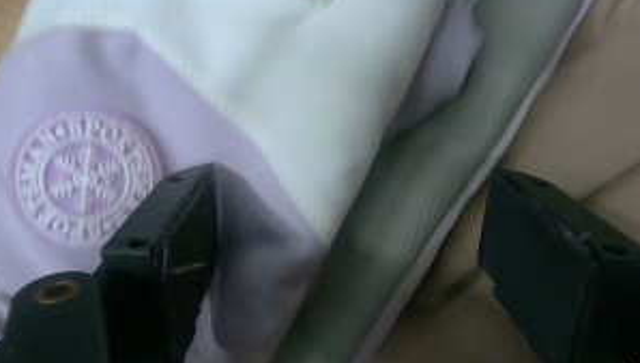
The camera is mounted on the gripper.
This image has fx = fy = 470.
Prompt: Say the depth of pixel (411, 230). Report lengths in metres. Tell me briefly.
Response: Seen from the camera, pixel (411, 230) lies at a depth of 0.118 metres.

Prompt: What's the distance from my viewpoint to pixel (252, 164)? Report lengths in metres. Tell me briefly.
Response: The estimated depth of pixel (252, 164) from the camera is 0.098 metres.

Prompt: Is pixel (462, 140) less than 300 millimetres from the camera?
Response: Yes.

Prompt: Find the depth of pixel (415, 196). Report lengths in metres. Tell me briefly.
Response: Pixel (415, 196) lies at roughly 0.120 metres from the camera.

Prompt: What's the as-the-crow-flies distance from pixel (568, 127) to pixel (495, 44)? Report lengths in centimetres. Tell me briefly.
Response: The distance separating pixel (568, 127) and pixel (495, 44) is roughly 3.2 centimetres.

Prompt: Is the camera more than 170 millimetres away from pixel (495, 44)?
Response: No.

